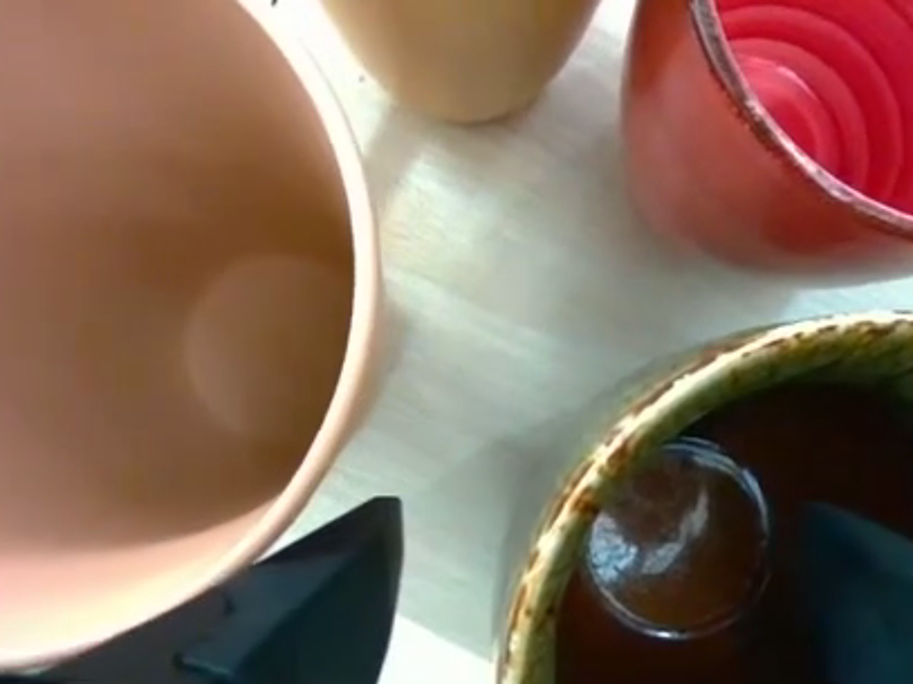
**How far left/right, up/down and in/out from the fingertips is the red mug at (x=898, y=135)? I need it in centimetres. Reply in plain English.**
7.7cm to the right, 5.8cm up and 9.7cm forward in the hand's frame.

